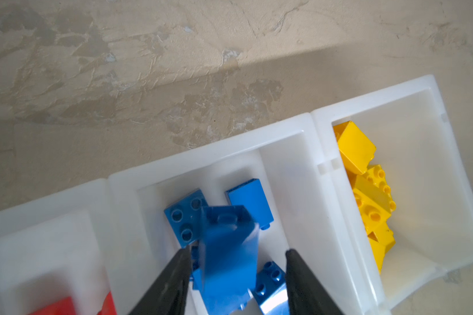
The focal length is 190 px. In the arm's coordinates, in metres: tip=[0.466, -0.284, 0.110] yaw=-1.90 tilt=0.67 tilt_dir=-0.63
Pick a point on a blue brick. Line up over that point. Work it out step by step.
Blue brick: at (228, 244)
Where the gripper would land: (224, 241)
Error right in the picture ≈ 0.003 m
Error up in the picture ≈ -0.001 m
Picture right, in the arm's axes = (cos(yaw), sin(yaw)) = (cos(-1.90), sin(-1.90)) = (-0.323, -0.946)
Picture up, in the arm's axes = (-sin(yaw), cos(yaw)) = (0.946, -0.323)
Move = error right · picture right + error up · picture up = 0.003 · (-0.323, -0.946) + (-0.001) · (0.946, -0.323) = (-0.002, -0.003) m
Target = tip + move = (0.466, -0.284) + (-0.002, -0.003) = (0.464, -0.287) m
Length of the move = √((-0.002)² + (-0.003)²) = 0.004 m
Lined up to begin with (within 0.02 m)? 0.004 < 0.02, so yes
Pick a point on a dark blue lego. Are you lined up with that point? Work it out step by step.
Dark blue lego: at (245, 195)
Where the gripper would land: (224, 241)
Error right in the picture ≈ 0.024 m
Error up in the picture ≈ 0.027 m
Picture right, in the arm's axes = (cos(yaw), sin(yaw)) = (cos(-1.90), sin(-1.90)) = (-0.323, -0.946)
Picture up, in the arm's axes = (-sin(yaw), cos(yaw)) = (0.946, -0.323)
Move = error right · picture right + error up · picture up = 0.024 · (-0.323, -0.946) + 0.027 · (0.946, -0.323) = (0.018, -0.031) m
Target = tip + move = (0.466, -0.284) + (0.018, -0.031) = (0.484, -0.315) m
Length of the move = √(0.018² + (-0.031)²) = 0.036 m
Lined up (within 0.02 m)? 0.036 ≥ 0.02, so no
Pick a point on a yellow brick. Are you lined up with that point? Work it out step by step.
Yellow brick: at (357, 149)
Where the gripper would land: (224, 241)
Error right in the picture ≈ 0.130 m
Error up in the picture ≈ 0.067 m
Picture right, in the arm's axes = (cos(yaw), sin(yaw)) = (cos(-1.90), sin(-1.90)) = (-0.323, -0.946)
Picture up, in the arm's axes = (-sin(yaw), cos(yaw)) = (0.946, -0.323)
Move = error right · picture right + error up · picture up = 0.130 · (-0.323, -0.946) + 0.067 · (0.946, -0.323) = (0.021, -0.145) m
Target = tip + move = (0.466, -0.284) + (0.021, -0.145) = (0.487, -0.429) m
Length of the move = √(0.021² + (-0.145)²) = 0.147 m
Lined up (within 0.02 m)? 0.147 ≥ 0.02, so no
